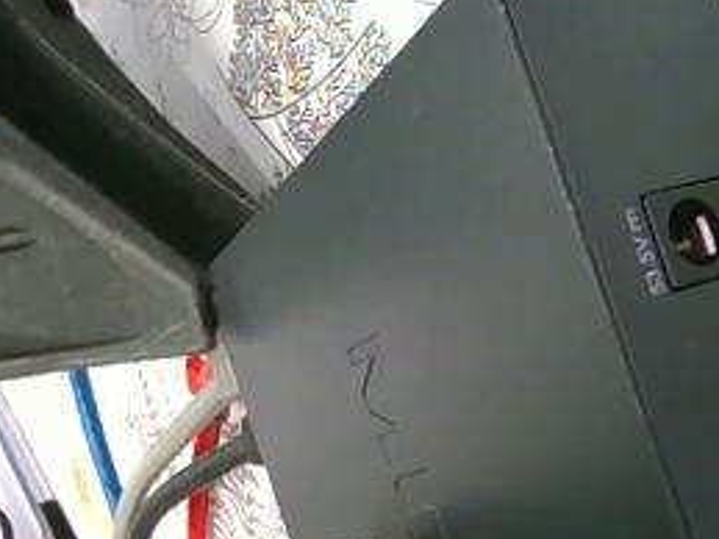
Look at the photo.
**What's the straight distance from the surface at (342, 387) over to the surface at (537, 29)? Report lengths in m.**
Estimated: 0.061 m.

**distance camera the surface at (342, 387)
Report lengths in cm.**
That's 14.6 cm.

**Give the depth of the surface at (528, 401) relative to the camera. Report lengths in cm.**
I'd say 10.8 cm.

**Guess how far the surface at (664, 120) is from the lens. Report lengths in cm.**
That's 10.2 cm.

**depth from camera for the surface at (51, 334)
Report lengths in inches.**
Maybe 7.6 in.

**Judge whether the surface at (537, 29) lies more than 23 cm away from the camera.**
no

